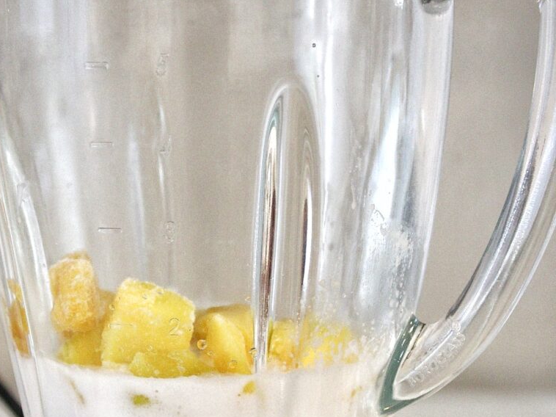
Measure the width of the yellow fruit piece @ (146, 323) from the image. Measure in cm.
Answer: 3.0 centimetres
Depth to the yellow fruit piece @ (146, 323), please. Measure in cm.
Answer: 53.0 centimetres
